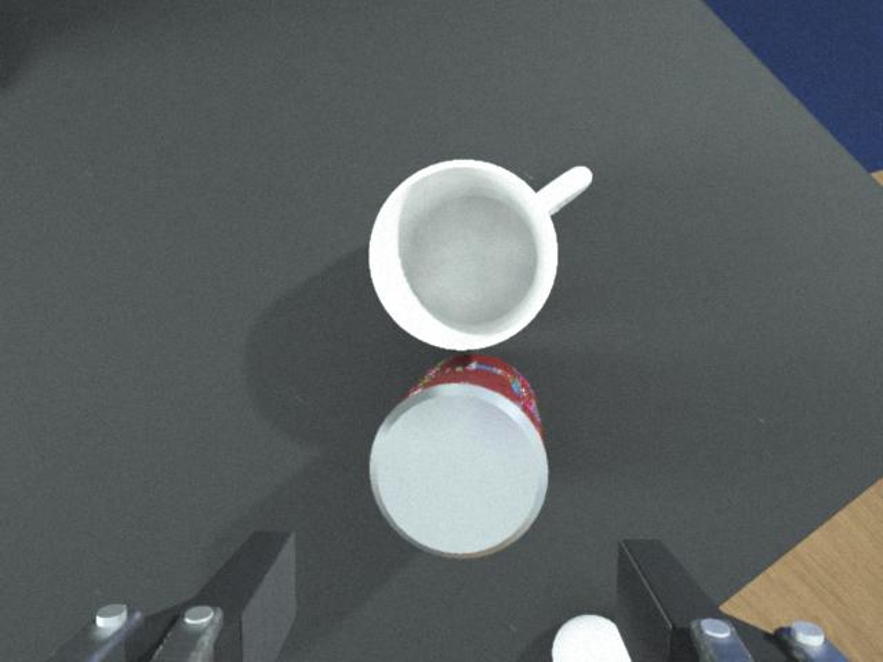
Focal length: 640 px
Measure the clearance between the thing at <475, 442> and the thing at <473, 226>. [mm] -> approx. 11 mm
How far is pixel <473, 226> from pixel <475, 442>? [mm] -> approx. 138 mm
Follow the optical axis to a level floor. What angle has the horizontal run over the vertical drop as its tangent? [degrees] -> approx. 8°
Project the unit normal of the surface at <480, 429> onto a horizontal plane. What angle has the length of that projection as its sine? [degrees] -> approx. 0°
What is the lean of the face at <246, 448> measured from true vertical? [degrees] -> approx. 90°
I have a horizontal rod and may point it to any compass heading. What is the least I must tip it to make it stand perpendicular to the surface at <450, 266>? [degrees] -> approx. 90°
